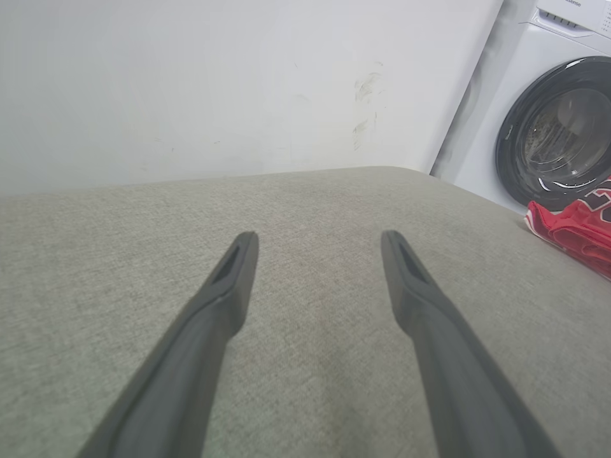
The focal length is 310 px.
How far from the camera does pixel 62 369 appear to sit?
0.391 ft

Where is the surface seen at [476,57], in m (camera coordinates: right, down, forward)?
(0.525, -0.529, 0.895)

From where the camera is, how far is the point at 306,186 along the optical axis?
355 millimetres

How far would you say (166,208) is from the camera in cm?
24.3

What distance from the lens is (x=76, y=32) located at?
345 mm

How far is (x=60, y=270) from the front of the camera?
164mm

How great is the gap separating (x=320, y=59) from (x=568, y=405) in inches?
23.56

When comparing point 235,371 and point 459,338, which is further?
point 235,371

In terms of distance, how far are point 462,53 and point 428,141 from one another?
26.6cm

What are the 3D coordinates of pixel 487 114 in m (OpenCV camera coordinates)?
(0.554, -0.348, 0.892)

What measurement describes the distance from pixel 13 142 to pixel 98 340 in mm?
358

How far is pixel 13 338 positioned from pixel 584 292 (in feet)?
1.322

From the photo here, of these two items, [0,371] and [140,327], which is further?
[140,327]

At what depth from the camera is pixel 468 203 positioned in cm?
42.7

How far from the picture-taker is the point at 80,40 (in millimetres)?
350

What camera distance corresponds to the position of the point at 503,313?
0.676ft

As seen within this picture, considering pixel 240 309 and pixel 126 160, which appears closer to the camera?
pixel 240 309
